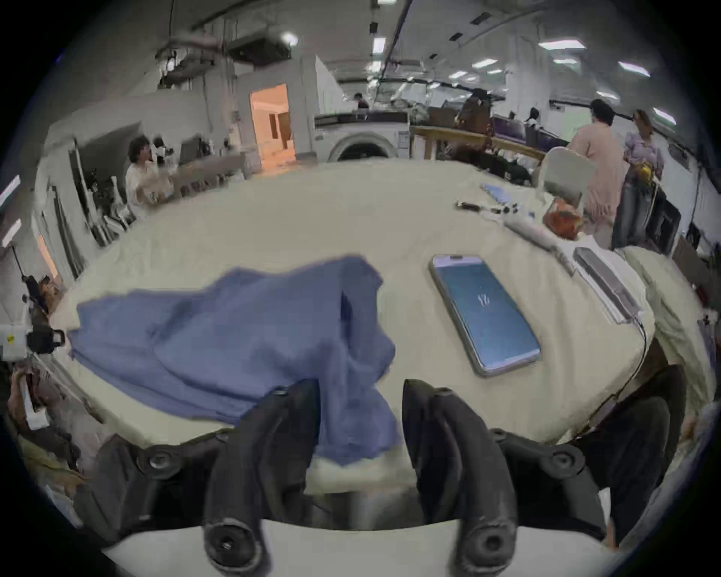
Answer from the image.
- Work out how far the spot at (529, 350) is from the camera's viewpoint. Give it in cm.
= 14.4
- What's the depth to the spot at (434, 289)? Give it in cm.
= 21.8
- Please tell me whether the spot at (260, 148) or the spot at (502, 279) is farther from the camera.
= spot at (260, 148)
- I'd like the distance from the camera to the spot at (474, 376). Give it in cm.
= 14.4
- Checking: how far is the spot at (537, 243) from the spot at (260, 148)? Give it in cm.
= 687.2
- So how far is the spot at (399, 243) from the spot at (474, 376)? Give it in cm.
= 19.7
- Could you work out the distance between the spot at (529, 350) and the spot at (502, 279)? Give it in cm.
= 10.4
